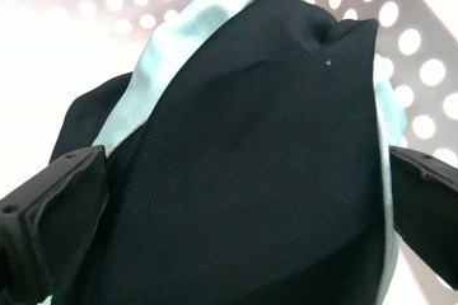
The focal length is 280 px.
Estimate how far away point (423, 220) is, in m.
0.07
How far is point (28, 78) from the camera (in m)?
0.17
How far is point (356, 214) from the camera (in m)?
0.08
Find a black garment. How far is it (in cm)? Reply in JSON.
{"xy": [241, 221], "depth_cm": 8.5}
